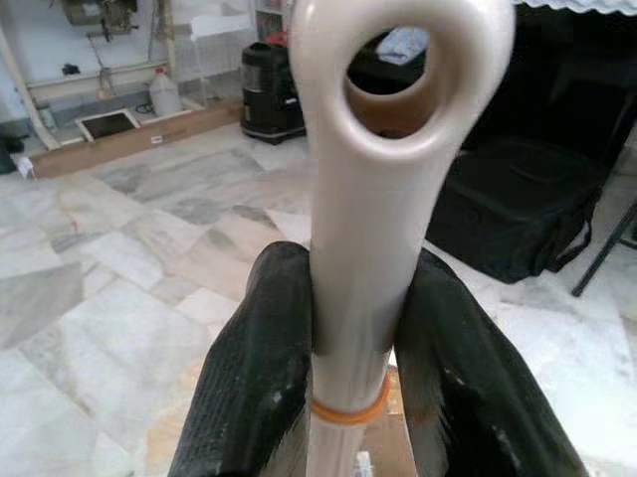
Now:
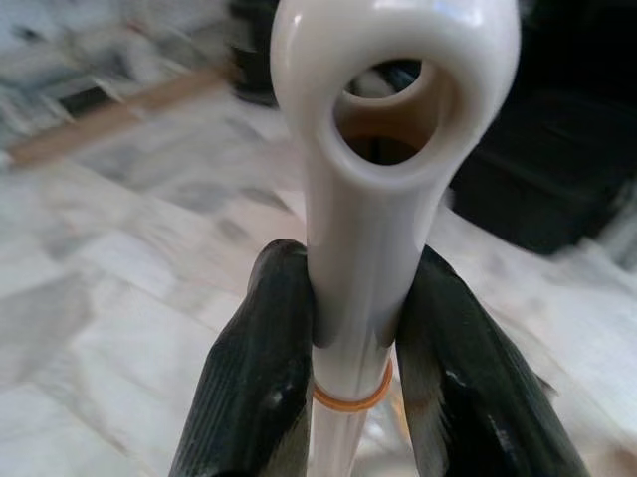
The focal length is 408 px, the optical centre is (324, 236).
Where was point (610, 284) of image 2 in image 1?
[560, 308]
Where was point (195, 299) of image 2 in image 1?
[177, 292]
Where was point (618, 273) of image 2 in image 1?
[568, 298]
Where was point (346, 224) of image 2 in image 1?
moved
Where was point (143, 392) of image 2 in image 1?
[117, 366]
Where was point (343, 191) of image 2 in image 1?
moved
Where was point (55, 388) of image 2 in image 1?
[36, 356]
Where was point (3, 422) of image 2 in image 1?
out of view
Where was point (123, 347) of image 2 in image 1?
[105, 326]
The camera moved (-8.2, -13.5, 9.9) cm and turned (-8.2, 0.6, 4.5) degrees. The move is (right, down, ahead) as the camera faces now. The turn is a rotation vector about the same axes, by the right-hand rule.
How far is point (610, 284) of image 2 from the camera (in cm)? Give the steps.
Same point in image 1: (560, 308)
Lens distortion: small
Without the rotation = (560, 308) rotated by (8.2, -0.6, -4.5) degrees = (554, 231)
Parallax in x = 554 - 610 = -56 px
Pixels from centre = 554 - 324 = 230 px
Depth = (focal length * move right - pixels from centre * move ahead) / parallax = (408 * (-8.2) - 230 * 9.9) / (-56) = (-3345.6 - 2277) / (-56) = -5622.6 / (-56) = 100.4 cm
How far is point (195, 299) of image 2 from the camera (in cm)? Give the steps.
Same point in image 1: (177, 292)
Lens distortion: small
Without the rotation = (177, 292) rotated by (8.2, -0.6, -4.5) degrees = (176, 245)
Parallax in y = 245 - 299 = -54 px
Pixels from centre = 245 - 236 = 9 px
Depth = (focal length * move down - pixels from centre * move ahead) / parallax = (408 * (-13.5) - 9 * 9.9) / (-54) = (-5508 - 89.1) / (-54) = -5597.1 / (-54) = 103.7 cm
